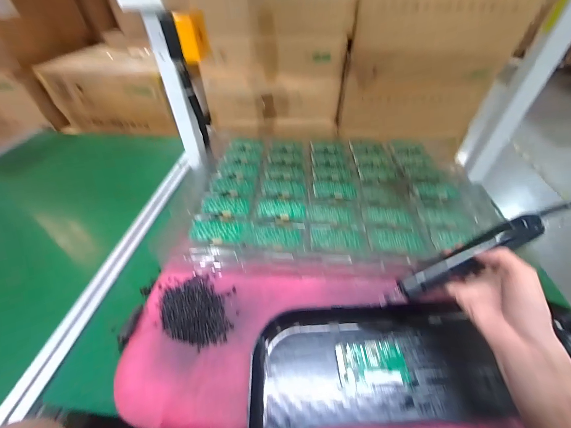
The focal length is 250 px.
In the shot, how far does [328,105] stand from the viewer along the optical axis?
1.042 m

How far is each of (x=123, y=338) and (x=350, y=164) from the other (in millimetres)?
593

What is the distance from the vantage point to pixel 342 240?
1.599 ft

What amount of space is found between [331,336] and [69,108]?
54.81 inches

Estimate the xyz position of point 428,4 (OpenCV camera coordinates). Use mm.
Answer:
(440, -648, 782)

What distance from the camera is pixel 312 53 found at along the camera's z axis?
3.036 feet

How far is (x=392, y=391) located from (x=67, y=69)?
1.463 m

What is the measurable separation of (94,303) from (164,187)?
1.030 feet

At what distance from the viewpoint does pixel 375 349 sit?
0.372 m

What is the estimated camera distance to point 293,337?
1.283 ft

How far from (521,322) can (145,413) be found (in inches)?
17.62

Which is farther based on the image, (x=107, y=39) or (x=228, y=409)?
(x=107, y=39)

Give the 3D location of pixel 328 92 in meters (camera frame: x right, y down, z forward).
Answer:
(0.169, -0.485, 1.008)

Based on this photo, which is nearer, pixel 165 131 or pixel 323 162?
pixel 323 162

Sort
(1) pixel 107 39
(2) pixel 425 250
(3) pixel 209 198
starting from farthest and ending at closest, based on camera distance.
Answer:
(1) pixel 107 39, (3) pixel 209 198, (2) pixel 425 250

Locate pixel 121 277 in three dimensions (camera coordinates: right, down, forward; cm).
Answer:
(-31.4, 12.3, 48.7)

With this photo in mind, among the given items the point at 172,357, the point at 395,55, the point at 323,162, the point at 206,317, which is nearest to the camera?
the point at 172,357

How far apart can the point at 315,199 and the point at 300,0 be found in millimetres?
715

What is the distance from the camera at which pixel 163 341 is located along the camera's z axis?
39.0 cm

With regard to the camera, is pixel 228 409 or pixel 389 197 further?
pixel 389 197

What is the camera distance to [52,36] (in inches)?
44.79

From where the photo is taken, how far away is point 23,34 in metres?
0.994

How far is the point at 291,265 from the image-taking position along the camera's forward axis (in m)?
0.450
